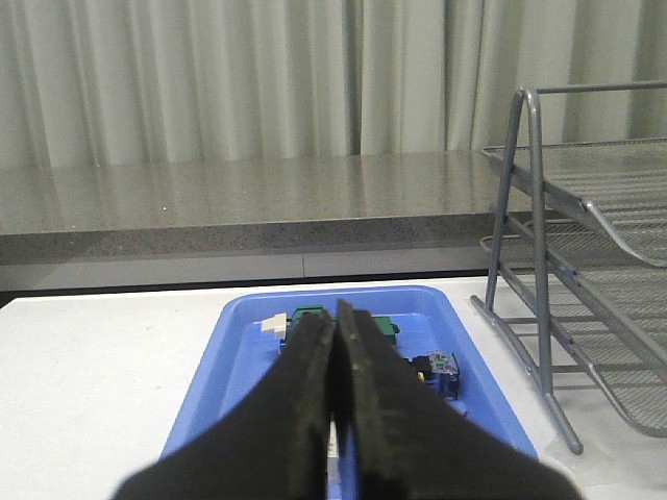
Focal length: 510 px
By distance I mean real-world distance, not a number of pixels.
(1) Report the point-to-point distance between pixel (256,27) and pixel (118,258). No need to be exact.
Solution: I'd say 0.70 metres.
(2) What's the depth to pixel (27,408)? No need to be exact.
Solution: It's about 0.48 metres away.
(3) Determine whether pixel (118,258) is located at a distance greater than 2 metres from the camera. Yes or no?
Solution: no
(4) Is pixel (45,315) at a shallower depth than pixel (332,41)? Yes or no?
Solution: yes
(5) What's the range from the camera to pixel (348,450)? No need to be exact.
Solution: 0.09 metres or so.
(6) How far is pixel (256,27) from where the picture was taken? No need to be exact.
Solution: It's 1.19 metres away.
